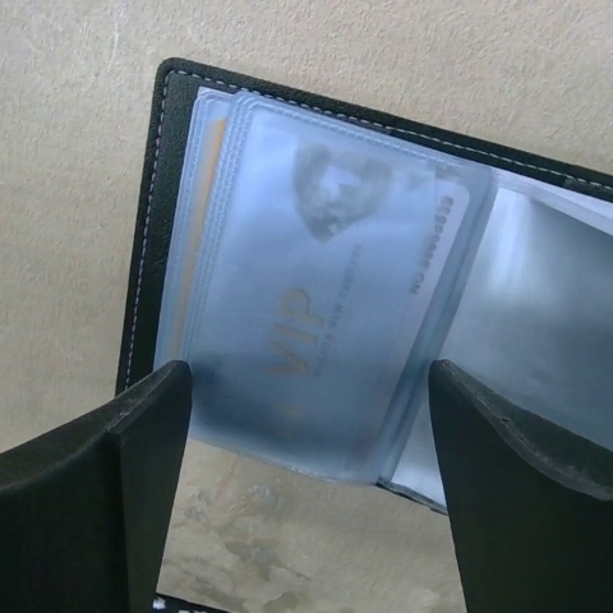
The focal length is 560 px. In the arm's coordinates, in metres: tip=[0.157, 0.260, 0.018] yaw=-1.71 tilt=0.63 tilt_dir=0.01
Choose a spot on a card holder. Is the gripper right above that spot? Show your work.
Card holder: at (608, 326)
Spot straight below the gripper: (309, 372)
Error right in the picture ≈ 0.071 m
Error up in the picture ≈ 0.018 m
Picture right, in the arm's axes = (cos(yaw), sin(yaw)) = (cos(-1.71), sin(-1.71)) = (-0.139, -0.990)
Picture up, in the arm's axes = (-sin(yaw), cos(yaw)) = (0.990, -0.139)
Move = error right · picture right + error up · picture up = 0.071 · (-0.139, -0.990) + 0.018 · (0.990, -0.139) = (0.008, -0.073) m
Target = tip + move = (0.157, 0.260) + (0.008, -0.073) = (0.165, 0.187) m
Distance to move = √(0.008² + (-0.073)²) = 0.073 m
Lined up (within 0.02 m)? 0.073 ≥ 0.02, so no
